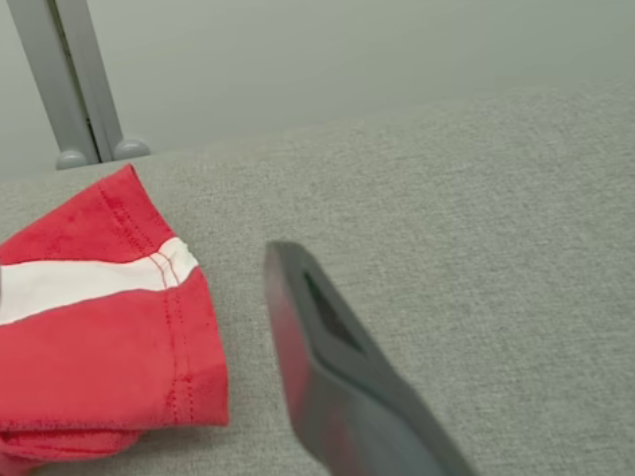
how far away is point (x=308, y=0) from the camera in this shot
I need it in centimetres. around 65.3cm
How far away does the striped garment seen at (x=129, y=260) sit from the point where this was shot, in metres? around 0.282m
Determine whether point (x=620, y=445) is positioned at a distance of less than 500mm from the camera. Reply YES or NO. YES
